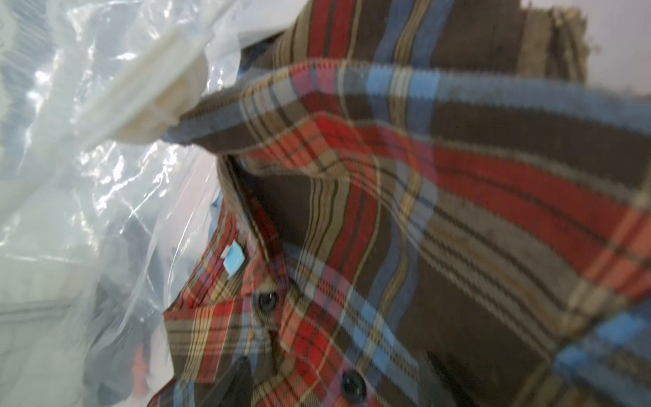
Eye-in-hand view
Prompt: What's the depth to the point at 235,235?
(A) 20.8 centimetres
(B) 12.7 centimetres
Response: (A)

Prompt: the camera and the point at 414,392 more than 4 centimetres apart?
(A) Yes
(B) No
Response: (A)

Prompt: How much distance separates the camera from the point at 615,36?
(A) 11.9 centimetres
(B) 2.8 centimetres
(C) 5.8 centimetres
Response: (A)

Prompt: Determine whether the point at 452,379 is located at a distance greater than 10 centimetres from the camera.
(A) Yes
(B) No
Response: (B)

